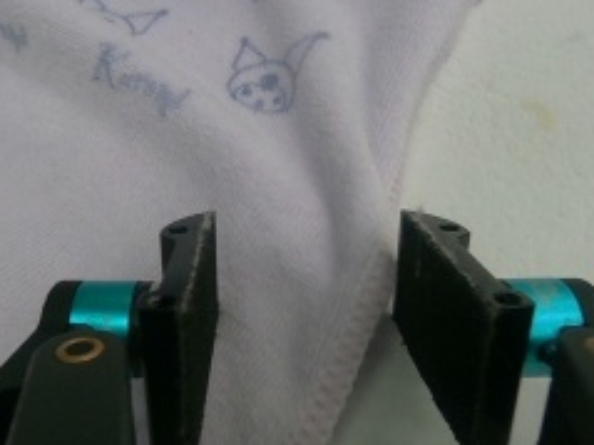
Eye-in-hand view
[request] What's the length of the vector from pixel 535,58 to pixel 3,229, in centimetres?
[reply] 14.1 cm
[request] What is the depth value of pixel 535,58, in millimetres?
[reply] 154 mm
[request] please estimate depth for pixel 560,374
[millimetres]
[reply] 67 mm
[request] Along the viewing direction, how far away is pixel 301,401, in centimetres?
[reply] 8.7 cm
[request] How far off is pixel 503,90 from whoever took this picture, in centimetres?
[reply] 14.7 cm
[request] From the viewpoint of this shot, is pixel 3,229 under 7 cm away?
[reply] no
